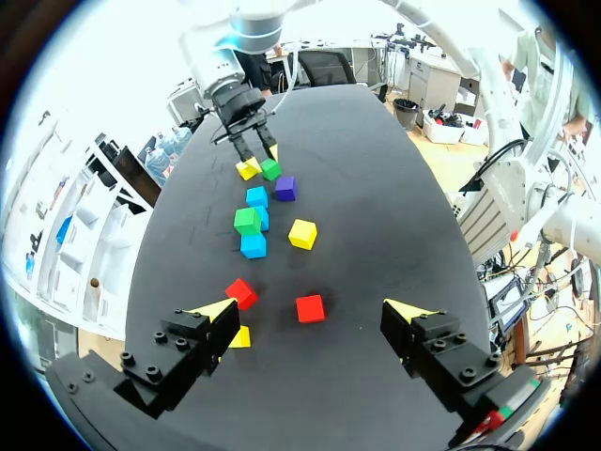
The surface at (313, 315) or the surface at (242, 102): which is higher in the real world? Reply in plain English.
Of the surface at (313, 315) and the surface at (242, 102), the surface at (242, 102) is higher.
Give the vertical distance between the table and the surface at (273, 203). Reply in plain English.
The surface at (273, 203) is 0.0 cm above the table.
